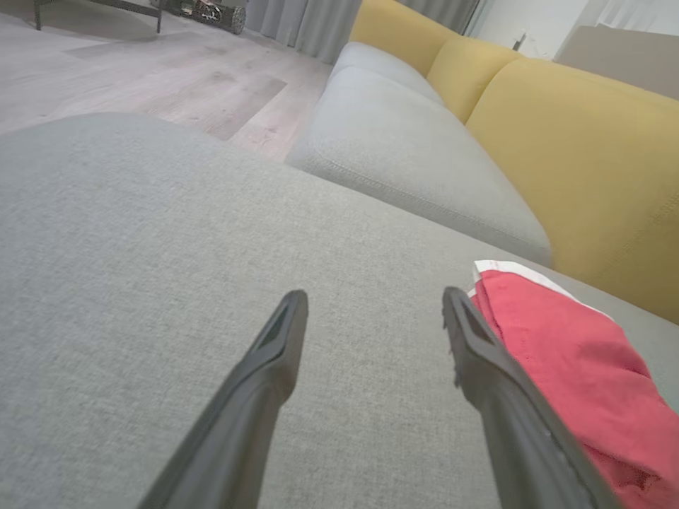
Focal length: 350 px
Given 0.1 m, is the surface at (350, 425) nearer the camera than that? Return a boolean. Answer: false
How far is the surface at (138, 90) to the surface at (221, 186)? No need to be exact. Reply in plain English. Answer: Best guess: 1.3 m.
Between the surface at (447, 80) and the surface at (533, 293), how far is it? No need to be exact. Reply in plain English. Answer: ~2.0 m
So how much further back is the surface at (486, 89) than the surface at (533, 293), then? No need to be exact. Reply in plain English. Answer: The surface at (486, 89) is 1.2 m farther back.
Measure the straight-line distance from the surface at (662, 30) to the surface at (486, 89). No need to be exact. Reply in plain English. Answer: Looks like 0.8 m.
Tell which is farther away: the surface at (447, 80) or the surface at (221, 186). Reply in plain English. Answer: That's the surface at (447, 80).
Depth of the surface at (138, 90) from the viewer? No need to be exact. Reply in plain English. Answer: The camera is 1.4 m from the surface at (138, 90).
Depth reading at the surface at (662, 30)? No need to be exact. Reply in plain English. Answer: 1.3 m.
